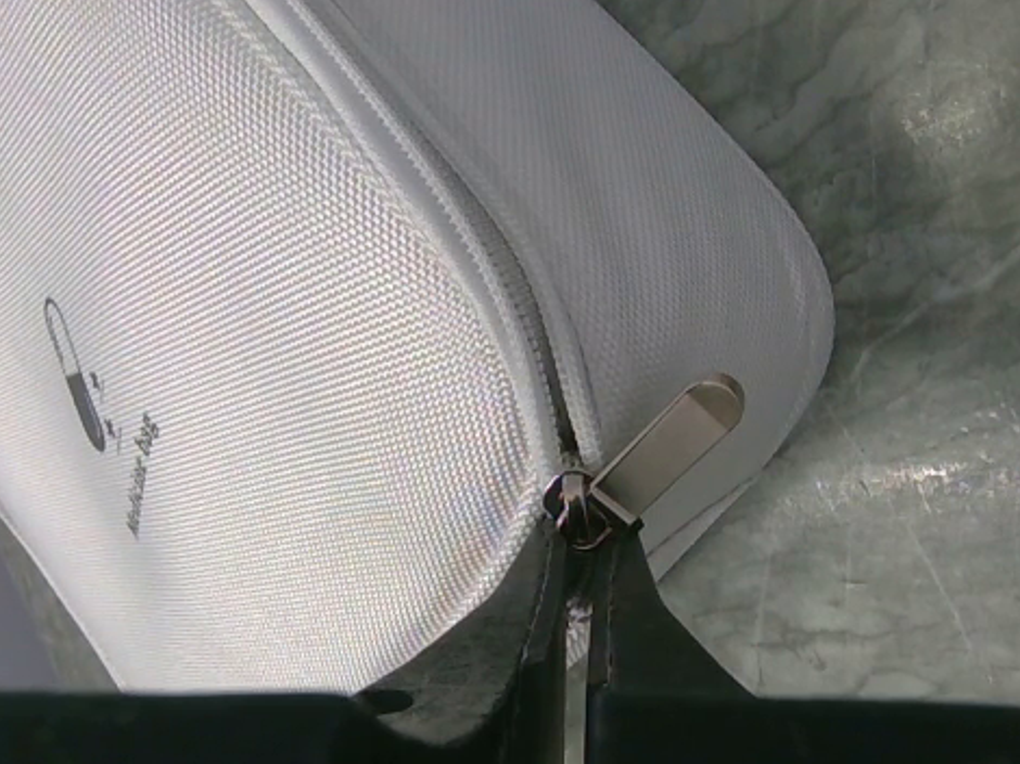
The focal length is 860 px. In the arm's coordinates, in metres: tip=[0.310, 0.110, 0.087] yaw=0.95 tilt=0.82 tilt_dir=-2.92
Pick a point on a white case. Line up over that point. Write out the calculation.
White case: pixel (365, 233)
Where the gripper would land: (669, 497)
Offset right in the image ≈ -0.024 m
Offset up in the image ≈ 0.054 m
Image right, in the arm's axes = (cos(yaw), sin(yaw)) = (cos(0.95), sin(0.95)) = (0.582, 0.813)
Image up, in the arm's axes = (-sin(yaw), cos(yaw)) = (-0.813, 0.582)
Move = offset right * image right + offset up * image up = -0.024 * (0.582, 0.813) + 0.054 * (-0.813, 0.582) = (-0.058, 0.012) m
Goal = tip + move = (0.310, 0.110) + (-0.058, 0.012) = (0.252, 0.122) m
Length of the move = sqrt((-0.058)^2 + 0.012^2) = 0.059 m
Lined up to begin with (within 0.02 m)? 0.059 >= 0.02, so no
